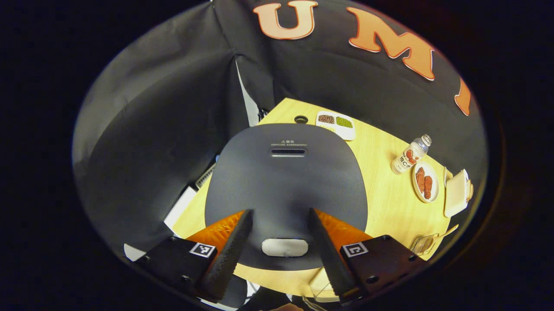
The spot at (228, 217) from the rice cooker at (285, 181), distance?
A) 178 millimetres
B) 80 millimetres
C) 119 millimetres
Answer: B) 80 millimetres
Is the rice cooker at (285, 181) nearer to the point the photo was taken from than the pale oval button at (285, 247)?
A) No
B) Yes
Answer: A) No
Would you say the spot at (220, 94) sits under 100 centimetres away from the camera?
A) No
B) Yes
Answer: B) Yes
